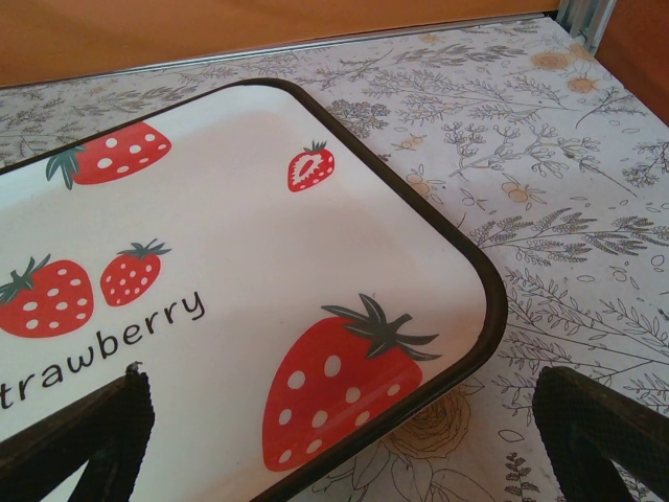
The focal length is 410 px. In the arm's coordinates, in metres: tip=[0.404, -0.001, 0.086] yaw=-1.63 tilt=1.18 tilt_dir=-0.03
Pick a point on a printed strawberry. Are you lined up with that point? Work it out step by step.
Printed strawberry: at (351, 366)
Going straight down, the gripper lands at: (355, 460)
Offset right in the picture ≈ 0.000 m
Offset up in the picture ≈ 0.040 m
Picture right, in the arm's axes = (cos(yaw), sin(yaw)) = (cos(-1.63), sin(-1.63)) = (-0.059, -0.998)
Picture up, in the arm's axes = (-sin(yaw), cos(yaw)) = (0.998, -0.059)
Move = offset right * picture right + offset up * picture up = 0.000 * (-0.059, -0.998) + 0.040 * (0.998, -0.059) = (0.040, -0.002) m
New position = tip + move = (0.404, -0.001) + (0.040, -0.002) = (0.444, -0.003) m
Length of the move = sqrt(0.040^2 + (-0.002)^2) = 0.040 m
Lined up (within 0.02 m)? 0.040 >= 0.02, so no
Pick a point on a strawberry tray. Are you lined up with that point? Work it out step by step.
Strawberry tray: at (222, 243)
Going straight down, the gripper lands at: (355, 460)
Offset right in the picture ≈ -0.071 m
Offset up in the picture ≈ 0.114 m
Picture right, in the arm's axes = (cos(yaw), sin(yaw)) = (cos(-1.63), sin(-1.63)) = (-0.059, -0.998)
Picture up, in the arm's axes = (-sin(yaw), cos(yaw)) = (0.998, -0.059)
Move = offset right * picture right + offset up * picture up = -0.071 * (-0.059, -0.998) + 0.114 * (0.998, -0.059) = (0.118, 0.064) m
New position = tip + move = (0.404, -0.001) + (0.118, 0.064) = (0.522, 0.063) m
Length of the move = sqrt(0.118^2 + 0.064^2) = 0.134 m
Lined up (within 0.02 m)? 0.134 >= 0.02, so no
